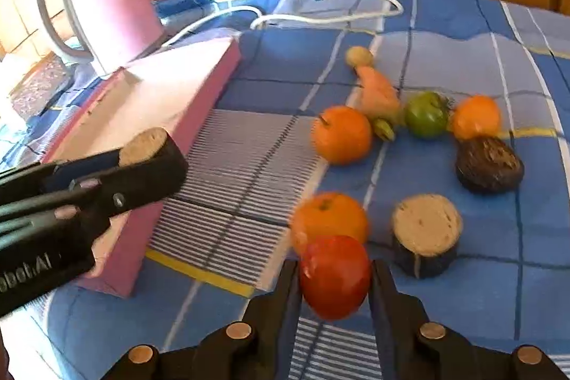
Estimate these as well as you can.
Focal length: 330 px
Q1. If a curtain were drawn across the photo starting from the right edge, would the pink electric kettle be hidden before the centre is?
A1. no

Q2. A person facing the same way as the camera: which side of the pink electric kettle is the red tomato seen at 334,264 on for them, left or right?
A2. right

Q3. If a grayscale depth render shows close things white and distant things black, which would be blacker, the red tomato seen at 334,264 or the pink electric kettle?
A3. the pink electric kettle

